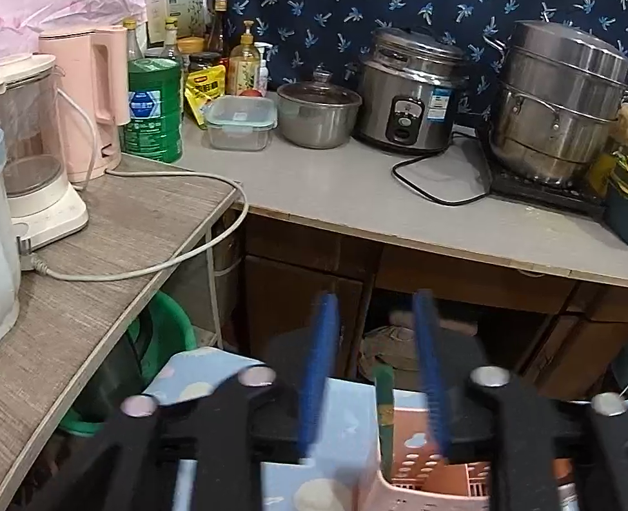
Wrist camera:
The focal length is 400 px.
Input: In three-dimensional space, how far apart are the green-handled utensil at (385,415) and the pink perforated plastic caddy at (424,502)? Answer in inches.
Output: 2.6
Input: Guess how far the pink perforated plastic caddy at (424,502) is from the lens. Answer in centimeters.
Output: 20.6
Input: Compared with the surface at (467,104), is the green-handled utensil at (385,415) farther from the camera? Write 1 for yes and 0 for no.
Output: 0
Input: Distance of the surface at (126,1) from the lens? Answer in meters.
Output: 0.689
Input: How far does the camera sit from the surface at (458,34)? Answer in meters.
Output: 0.878
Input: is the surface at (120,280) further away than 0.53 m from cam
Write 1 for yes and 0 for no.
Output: 0
